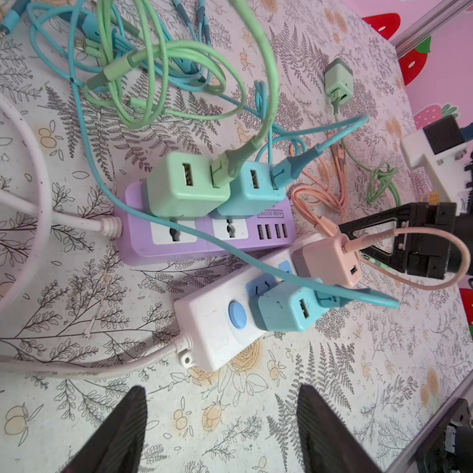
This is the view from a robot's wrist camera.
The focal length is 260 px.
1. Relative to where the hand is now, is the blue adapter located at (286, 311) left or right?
Right
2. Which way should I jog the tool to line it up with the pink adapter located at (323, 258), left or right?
Right
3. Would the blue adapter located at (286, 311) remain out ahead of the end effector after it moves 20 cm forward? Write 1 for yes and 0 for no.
0
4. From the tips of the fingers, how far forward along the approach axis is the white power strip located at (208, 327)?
8.3 cm
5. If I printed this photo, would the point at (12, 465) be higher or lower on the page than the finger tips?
Lower
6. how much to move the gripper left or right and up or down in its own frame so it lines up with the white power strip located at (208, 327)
0.9 cm to the left / 4.3 cm down
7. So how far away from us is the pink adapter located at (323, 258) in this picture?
22.2 cm
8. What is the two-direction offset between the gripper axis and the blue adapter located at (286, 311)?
4.5 cm to the right / 2.9 cm down
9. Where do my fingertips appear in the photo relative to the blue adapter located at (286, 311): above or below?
Below
